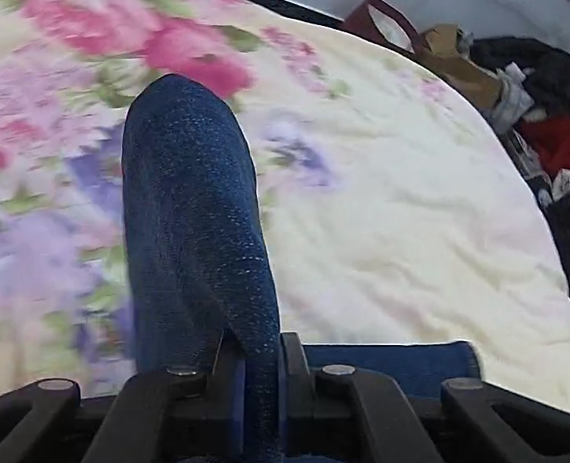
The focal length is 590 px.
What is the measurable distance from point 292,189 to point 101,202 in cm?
19.3

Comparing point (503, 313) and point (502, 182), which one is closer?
point (503, 313)

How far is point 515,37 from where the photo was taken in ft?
7.60

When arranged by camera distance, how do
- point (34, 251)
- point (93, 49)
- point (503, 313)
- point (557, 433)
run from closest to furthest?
point (557, 433)
point (34, 251)
point (93, 49)
point (503, 313)

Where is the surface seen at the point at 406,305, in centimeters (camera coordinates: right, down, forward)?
(12.0, 7.3, 57.0)

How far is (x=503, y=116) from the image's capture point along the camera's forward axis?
212.9 centimetres

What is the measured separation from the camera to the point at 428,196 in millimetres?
676

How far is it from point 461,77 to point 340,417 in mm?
2072

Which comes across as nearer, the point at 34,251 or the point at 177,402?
the point at 177,402

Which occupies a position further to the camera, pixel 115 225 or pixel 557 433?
pixel 115 225

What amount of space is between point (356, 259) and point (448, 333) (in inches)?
4.90

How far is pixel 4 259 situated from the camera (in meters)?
0.39

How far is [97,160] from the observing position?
47.9cm

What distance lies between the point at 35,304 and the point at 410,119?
1.744ft

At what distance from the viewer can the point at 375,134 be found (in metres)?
0.69

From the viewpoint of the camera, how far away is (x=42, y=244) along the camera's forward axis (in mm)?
415

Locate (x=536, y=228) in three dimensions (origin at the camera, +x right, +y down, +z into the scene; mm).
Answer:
(348, -2, 761)

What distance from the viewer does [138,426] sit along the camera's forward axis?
82 millimetres

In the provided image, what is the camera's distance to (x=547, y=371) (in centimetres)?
61.3

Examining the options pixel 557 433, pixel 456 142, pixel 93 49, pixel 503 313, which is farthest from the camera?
pixel 456 142

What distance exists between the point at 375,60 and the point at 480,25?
5.776 feet

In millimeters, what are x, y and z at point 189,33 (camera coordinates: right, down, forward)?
(-106, -219, 618)

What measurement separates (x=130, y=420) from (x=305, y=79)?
63.9 centimetres
